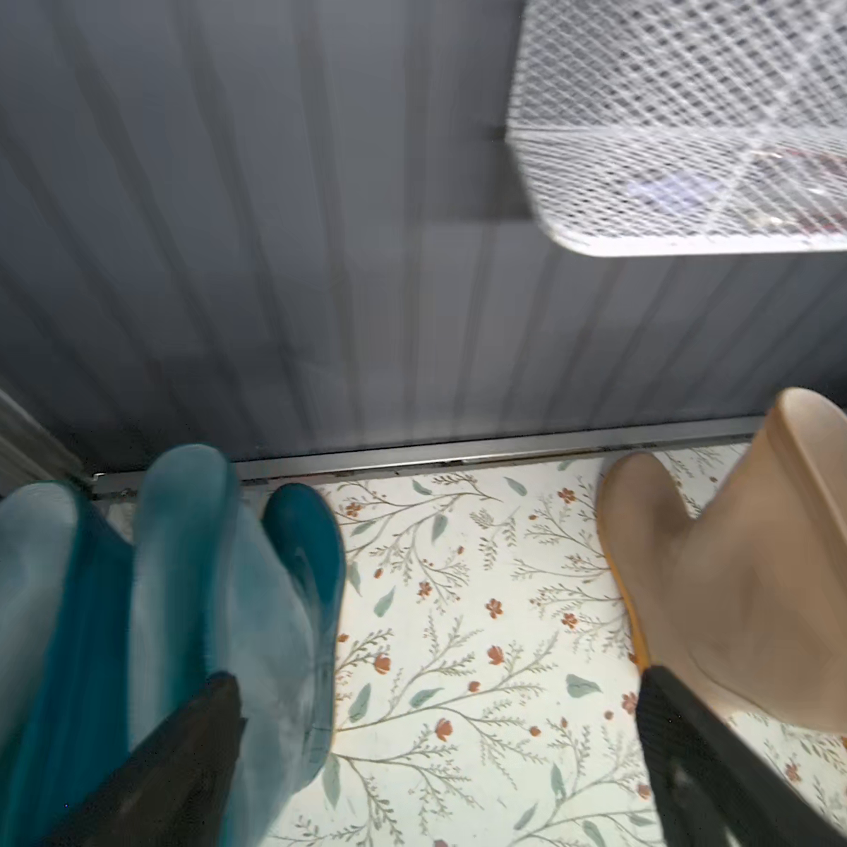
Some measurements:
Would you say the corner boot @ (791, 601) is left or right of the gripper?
right
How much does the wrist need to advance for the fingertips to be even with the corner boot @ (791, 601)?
0.137 m
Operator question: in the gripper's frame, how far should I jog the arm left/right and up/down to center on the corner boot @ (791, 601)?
right by 0.205 m, down by 0.121 m
